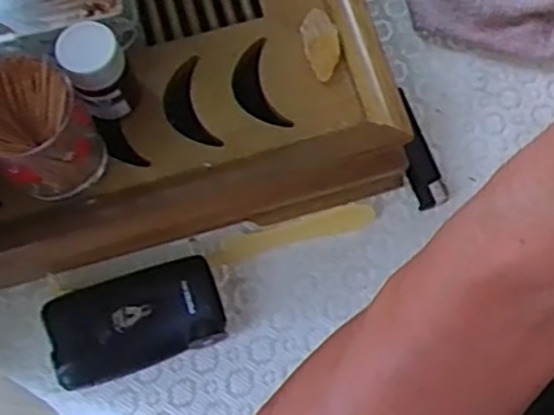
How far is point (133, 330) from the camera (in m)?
0.382
